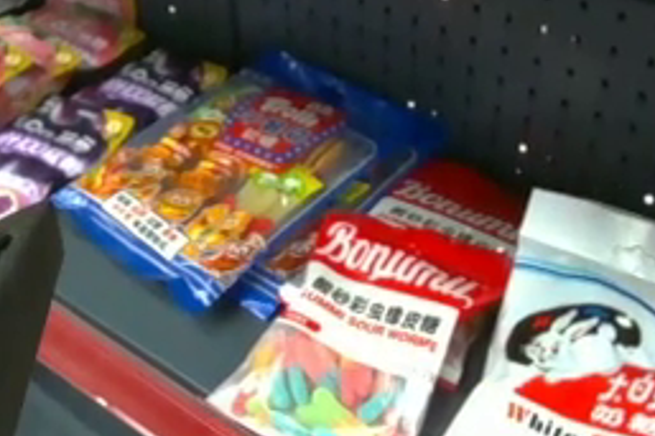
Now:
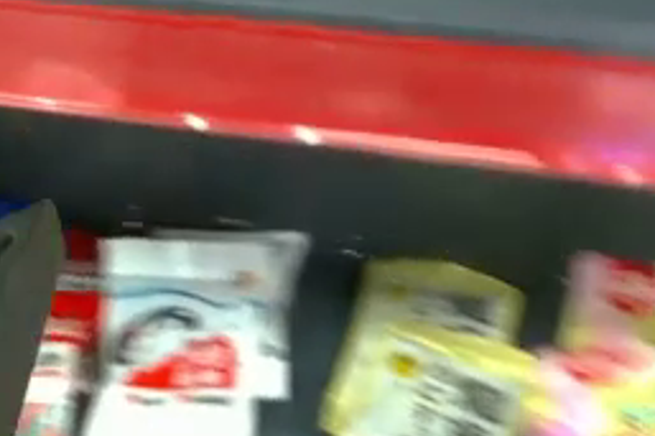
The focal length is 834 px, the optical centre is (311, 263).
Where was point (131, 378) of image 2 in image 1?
[527, 386]
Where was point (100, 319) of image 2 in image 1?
[504, 292]
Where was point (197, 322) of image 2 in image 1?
[642, 341]
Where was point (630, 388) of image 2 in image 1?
out of view
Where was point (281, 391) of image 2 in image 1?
out of view
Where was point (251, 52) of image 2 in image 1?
out of view
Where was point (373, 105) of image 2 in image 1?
out of view
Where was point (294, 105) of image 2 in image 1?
out of view
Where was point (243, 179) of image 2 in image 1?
out of view
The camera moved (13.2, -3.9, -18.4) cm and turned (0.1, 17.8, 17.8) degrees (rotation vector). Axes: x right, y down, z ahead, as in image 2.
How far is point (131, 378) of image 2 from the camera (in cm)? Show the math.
Match in image 1: (527, 386)
Lens distortion: small
Without the rotation = (527, 386) rotated by (-0.1, -17.8, -17.8) degrees = (294, 353)
Disparity in x = 294 - 131 = 163 px
Pixels from centre = 294 - 311 = -17 px
Depth = (focal length * move right - pixels from centre * move ahead) / disparity = (834 * 13.2 - (-17) * (-18.4)) / 163 = (11008.8 - 312.8) / 163 = 10696 / 163 = 65.6 cm
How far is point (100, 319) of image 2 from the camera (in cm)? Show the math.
Match in image 1: (504, 292)
Lens distortion: small
Without the rotation = (504, 292) rotated by (-0.1, -17.8, -17.8) degrees = (245, 273)
Disparity in x = 245 - 100 = 145 px
Pixels from centre = 245 - 311 = -66 px
Depth = (focal length * move right - pixels from centre * move ahead) / disparity = (834 * 13.2 - (-66) * (-18.4)) / 145 = (11008.8 - 1214.4) / 145 = 9794.4 / 145 = 67.5 cm
